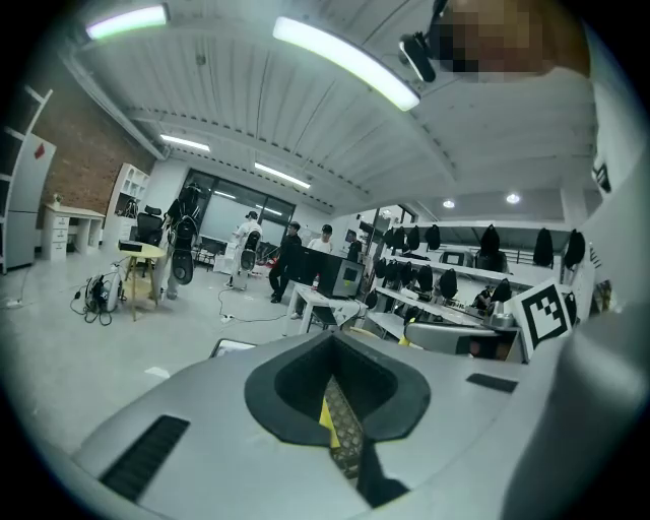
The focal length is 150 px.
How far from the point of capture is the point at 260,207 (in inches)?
170.48

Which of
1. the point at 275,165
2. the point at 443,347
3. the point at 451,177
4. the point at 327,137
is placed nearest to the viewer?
the point at 443,347

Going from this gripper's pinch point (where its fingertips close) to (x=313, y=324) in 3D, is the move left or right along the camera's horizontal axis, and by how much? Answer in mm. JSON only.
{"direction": "left", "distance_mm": 259}

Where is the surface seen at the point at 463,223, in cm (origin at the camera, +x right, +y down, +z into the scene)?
(129.1, -32.0, 116.5)

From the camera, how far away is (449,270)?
1125 millimetres

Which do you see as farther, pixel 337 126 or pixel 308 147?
pixel 308 147

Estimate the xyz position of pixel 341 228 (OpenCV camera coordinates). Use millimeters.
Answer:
(482, -1044, 5330)

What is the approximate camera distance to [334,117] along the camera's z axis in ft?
5.07

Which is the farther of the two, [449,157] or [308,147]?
[308,147]

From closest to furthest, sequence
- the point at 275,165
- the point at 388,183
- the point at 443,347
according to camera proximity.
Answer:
the point at 443,347 → the point at 388,183 → the point at 275,165

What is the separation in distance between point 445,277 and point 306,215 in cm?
433.3

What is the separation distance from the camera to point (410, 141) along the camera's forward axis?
154.8 cm

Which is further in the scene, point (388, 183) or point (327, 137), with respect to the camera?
point (388, 183)

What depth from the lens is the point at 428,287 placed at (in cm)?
129.7

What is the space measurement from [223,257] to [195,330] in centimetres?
260.5

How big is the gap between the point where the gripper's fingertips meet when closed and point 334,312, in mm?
1571

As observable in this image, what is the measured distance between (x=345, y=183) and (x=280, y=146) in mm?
1495

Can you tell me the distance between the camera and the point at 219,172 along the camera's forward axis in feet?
11.73

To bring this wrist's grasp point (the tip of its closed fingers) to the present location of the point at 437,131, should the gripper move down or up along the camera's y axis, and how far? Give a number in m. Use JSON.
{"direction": "up", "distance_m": 1.481}

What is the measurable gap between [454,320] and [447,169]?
71.27 inches

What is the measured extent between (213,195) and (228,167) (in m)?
0.93

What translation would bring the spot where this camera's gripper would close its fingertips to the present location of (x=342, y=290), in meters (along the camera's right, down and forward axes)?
(0.161, 0.332, 1.622)

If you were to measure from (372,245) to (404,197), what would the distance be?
352.6 cm

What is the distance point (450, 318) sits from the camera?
104.7 cm

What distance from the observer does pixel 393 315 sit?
81.02 inches

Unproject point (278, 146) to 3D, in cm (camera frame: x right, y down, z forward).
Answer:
(-91.3, -205.8, 241.0)

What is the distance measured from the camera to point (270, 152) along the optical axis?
2.37 meters
